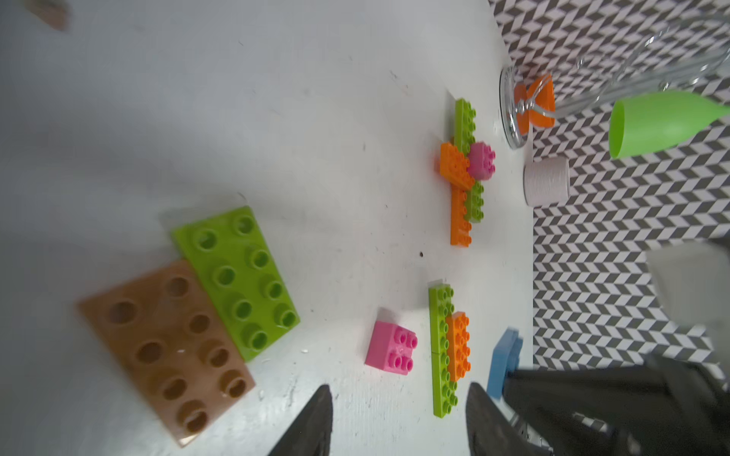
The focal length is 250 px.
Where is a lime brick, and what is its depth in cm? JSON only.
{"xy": [237, 276], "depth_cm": 11.7}
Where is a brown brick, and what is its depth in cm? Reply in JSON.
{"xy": [165, 347], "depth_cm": 9.6}
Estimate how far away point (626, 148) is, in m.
0.384
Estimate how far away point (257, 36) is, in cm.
13.8
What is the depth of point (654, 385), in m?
0.132
